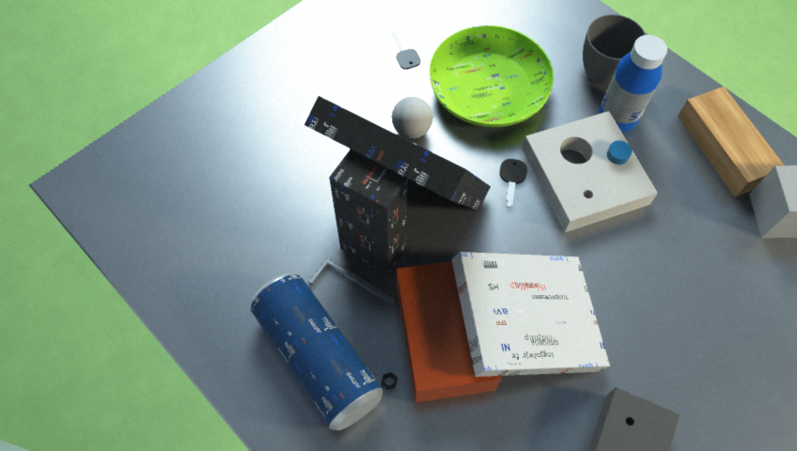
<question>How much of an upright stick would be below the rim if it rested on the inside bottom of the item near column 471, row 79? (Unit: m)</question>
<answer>Approx. 0.02 meters.</answer>
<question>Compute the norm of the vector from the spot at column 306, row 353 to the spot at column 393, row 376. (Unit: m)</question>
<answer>Approx. 0.08 meters.</answer>
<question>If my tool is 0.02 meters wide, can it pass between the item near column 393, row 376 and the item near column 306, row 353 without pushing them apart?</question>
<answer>No.</answer>
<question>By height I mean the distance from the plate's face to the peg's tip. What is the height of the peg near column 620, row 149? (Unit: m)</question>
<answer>Approx. 0.01 meters.</answer>
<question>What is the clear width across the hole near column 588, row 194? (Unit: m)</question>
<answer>Approx. 0.01 meters.</answer>
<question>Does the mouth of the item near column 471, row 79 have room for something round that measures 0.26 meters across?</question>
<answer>No.</answer>
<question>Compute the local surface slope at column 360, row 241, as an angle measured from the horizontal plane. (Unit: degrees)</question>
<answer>Approx. 90 degrees.</answer>
